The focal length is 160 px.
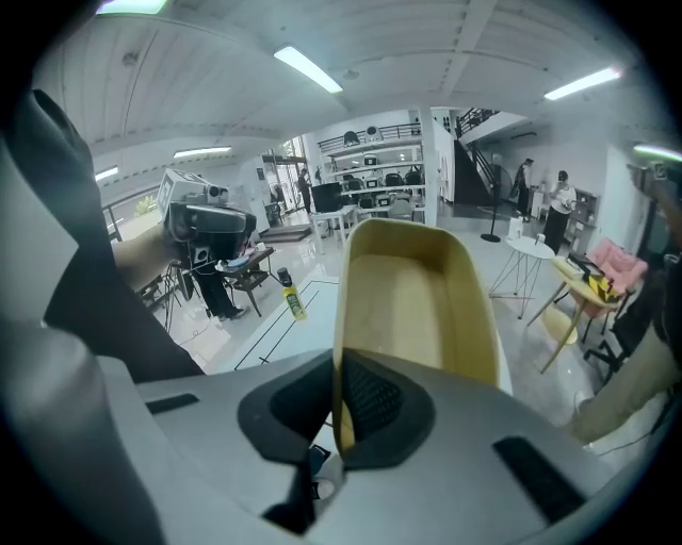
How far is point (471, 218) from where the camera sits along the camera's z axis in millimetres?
2831

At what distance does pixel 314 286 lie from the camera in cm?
74.8

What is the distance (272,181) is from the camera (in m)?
5.46

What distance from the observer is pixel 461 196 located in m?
4.21

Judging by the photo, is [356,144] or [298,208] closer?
[356,144]

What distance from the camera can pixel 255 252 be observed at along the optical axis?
5.901ft

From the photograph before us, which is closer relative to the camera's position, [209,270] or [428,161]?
[209,270]

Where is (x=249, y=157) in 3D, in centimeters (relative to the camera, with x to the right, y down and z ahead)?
(-279.9, -348.8, 400.1)

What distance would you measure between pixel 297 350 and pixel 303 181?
5.81 m

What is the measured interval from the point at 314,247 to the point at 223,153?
4.05 m

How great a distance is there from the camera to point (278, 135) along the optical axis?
3.20 meters

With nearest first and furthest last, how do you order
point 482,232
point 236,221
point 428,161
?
1. point 236,221
2. point 428,161
3. point 482,232

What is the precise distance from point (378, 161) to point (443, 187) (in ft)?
10.90

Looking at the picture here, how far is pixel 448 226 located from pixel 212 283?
169.87 inches

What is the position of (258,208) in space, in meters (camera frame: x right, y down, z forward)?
(-2.780, -2.083, 4.936)

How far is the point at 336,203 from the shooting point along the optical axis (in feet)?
8.81

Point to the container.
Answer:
[417,298]

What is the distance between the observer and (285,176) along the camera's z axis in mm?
5682
